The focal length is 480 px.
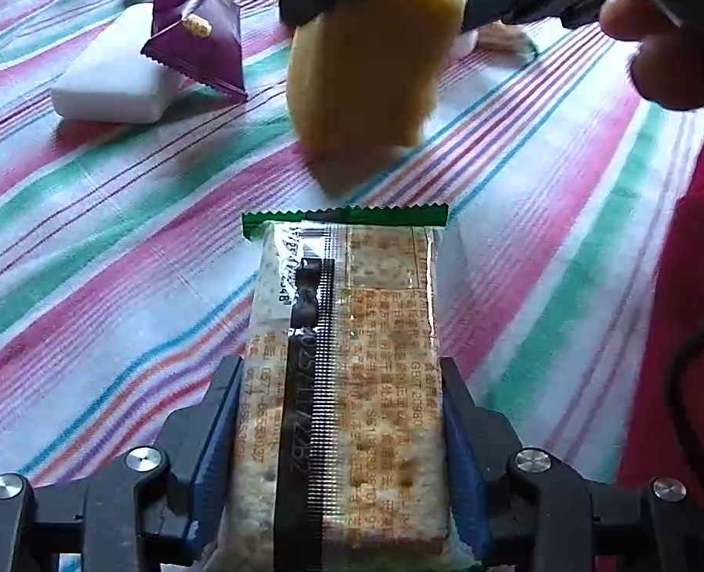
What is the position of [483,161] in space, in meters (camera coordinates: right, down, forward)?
(0.058, -0.053, 0.196)

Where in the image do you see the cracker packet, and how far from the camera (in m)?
(347, 398), 0.105 m

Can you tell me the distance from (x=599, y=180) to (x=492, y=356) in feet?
0.377

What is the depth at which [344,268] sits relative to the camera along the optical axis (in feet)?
0.414

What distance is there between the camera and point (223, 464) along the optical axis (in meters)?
0.091

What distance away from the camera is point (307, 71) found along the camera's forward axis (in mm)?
152

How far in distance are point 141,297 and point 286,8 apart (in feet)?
0.355

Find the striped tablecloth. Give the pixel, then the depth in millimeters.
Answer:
(29, 289), 138 millimeters

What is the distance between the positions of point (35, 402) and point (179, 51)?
5.70 inches

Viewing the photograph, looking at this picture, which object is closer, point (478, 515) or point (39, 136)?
point (478, 515)

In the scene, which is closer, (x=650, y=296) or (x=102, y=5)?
(x=650, y=296)

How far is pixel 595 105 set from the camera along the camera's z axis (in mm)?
237

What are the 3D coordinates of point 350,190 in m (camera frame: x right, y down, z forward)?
(-0.001, -0.036, 0.178)

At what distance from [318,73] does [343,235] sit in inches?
2.35

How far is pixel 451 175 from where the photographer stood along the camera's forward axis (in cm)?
18.9

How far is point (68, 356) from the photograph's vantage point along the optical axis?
0.416ft

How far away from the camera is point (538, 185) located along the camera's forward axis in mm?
191

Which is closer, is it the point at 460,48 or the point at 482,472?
the point at 482,472

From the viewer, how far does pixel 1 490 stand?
0.062m
